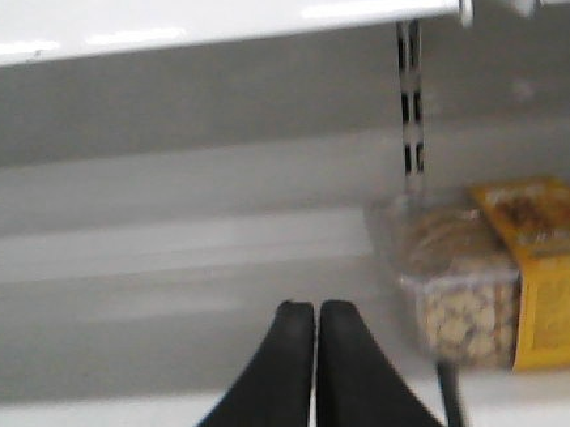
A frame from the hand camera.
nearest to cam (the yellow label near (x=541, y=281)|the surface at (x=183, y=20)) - the surface at (x=183, y=20)
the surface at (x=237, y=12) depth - 23.7 centimeters
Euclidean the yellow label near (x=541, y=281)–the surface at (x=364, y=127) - 25.3 centimeters
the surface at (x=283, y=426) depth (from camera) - 7.7 centimeters
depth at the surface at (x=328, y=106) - 60.9 centimeters
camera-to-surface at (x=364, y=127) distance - 61.3 centimeters
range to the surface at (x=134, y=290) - 65.3 centimeters
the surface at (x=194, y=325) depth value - 58.3 centimeters
